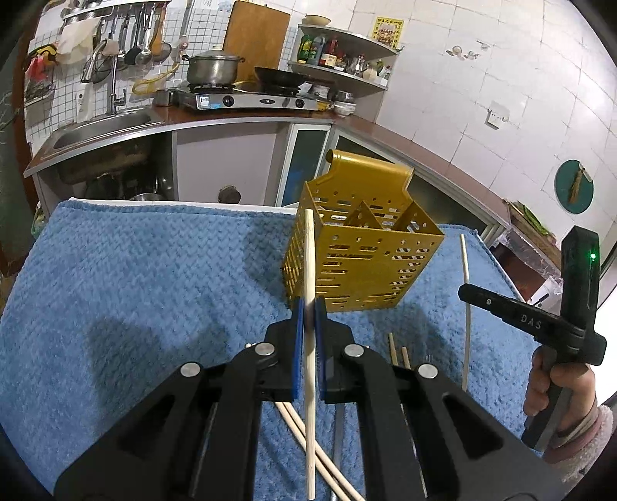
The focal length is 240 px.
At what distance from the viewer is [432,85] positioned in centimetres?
119.6

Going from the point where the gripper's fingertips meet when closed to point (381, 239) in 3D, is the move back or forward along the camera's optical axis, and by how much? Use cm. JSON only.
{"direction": "forward", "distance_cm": 8.0}

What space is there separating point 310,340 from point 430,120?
5.679ft

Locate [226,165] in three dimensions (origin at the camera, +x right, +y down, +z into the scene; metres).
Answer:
(-0.384, -0.380, 1.032)

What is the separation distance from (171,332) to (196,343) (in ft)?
0.10

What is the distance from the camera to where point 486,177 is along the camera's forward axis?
119.4 cm

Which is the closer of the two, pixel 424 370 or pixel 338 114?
pixel 424 370

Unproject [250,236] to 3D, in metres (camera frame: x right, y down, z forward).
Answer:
(-0.085, -0.014, 0.342)

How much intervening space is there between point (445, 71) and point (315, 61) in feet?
2.99

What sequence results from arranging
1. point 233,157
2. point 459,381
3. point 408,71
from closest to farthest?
point 459,381, point 233,157, point 408,71

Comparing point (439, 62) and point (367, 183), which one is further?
point (439, 62)

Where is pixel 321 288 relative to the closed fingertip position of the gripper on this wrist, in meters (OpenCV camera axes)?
(0.013, 0.009, 0.112)

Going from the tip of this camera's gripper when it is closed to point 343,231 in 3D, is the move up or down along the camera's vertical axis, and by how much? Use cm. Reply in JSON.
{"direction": "up", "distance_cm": 4.6}

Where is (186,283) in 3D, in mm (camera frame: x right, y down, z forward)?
(-144, 44, 253)

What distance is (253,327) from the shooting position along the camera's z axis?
238mm

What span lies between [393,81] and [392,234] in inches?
69.33

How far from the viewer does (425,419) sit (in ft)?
0.16

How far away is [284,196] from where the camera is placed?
55.42 inches

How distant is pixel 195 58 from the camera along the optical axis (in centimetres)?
70.0

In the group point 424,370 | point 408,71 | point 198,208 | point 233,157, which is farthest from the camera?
point 408,71

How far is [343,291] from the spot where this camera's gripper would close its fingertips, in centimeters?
12.9

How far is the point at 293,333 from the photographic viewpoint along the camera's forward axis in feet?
0.30

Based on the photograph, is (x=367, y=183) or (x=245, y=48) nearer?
(x=367, y=183)

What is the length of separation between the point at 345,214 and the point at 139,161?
0.89 meters

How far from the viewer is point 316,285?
238mm

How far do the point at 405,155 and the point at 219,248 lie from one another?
1039 millimetres

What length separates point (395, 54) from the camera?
1241 millimetres
